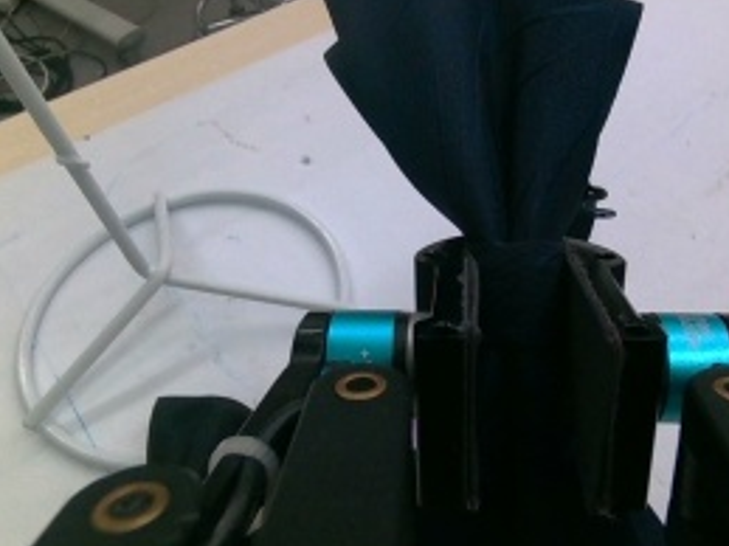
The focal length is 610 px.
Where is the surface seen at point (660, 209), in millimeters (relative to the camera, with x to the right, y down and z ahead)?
(145, -31, 283)

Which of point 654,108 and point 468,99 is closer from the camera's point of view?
point 468,99

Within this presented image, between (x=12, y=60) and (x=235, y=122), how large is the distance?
0.176 metres

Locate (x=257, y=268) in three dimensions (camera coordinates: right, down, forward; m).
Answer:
(-0.047, -0.002, 0.288)

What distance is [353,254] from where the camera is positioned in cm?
28.7

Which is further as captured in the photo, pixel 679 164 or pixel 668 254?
pixel 679 164

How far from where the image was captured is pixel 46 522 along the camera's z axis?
0.232 m

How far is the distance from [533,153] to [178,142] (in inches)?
11.62

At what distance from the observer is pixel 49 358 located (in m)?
0.272

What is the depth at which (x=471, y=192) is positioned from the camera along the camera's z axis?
0.081 m

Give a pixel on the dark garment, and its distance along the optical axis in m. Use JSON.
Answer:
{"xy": [485, 91], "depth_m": 0.082}

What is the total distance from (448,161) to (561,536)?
0.180 ft

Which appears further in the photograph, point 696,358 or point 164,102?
point 164,102

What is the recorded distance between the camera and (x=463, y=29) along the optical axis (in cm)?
8.1

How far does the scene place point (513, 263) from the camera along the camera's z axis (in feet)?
0.259

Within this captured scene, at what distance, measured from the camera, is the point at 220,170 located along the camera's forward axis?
0.329m

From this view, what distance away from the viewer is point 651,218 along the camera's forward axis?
0.280 m
